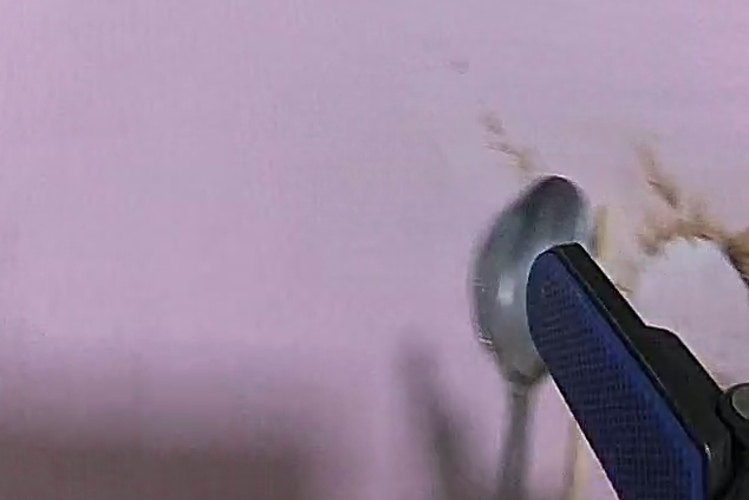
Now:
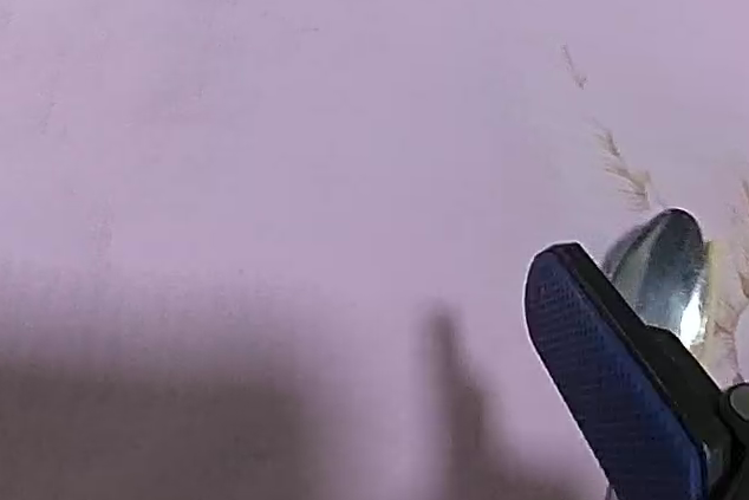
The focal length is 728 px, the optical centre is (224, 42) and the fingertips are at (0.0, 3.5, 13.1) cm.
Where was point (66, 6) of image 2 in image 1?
out of view
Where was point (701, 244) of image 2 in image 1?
[587, 207]
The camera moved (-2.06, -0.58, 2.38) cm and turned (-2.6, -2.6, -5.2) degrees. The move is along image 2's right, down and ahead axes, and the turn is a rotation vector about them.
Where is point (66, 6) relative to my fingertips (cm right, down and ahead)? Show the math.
Same point in image 1: out of view, so can't triangulate
Depth ≈ 17.1 cm
Right of the camera = (x − centre x) × depth ÷ focal length = (66 − 224) × 17.1 ÷ 728 = -3.7 cm
Down from the camera = (y − centre y) × depth ÷ focal length = (6 − 42) × 17.1 ÷ 728 = -0.8 cm
From the fingertips = (right, down, depth) − fingertips = (-3.7, -0.8, 17.1) − (0.0, 3.5, 13.1) = (-3.7, -4.3, 4.0) cm
Between the fingers? no
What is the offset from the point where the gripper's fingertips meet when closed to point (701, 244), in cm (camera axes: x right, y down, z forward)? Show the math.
Same point in image 1: (587, 207)
Lens distortion: too large to triangulate
Depth ≈ 15.5 cm
Right of the camera ≈ 12.5 cm
Down from the camera ≈ 5.3 cm
From the fingertips = (right, down, depth) − fingertips = (12.5, 5.3, 15.5) − (0.0, 3.5, 13.1) = (12.5, 1.8, 2.4) cm
Between the fingers? no
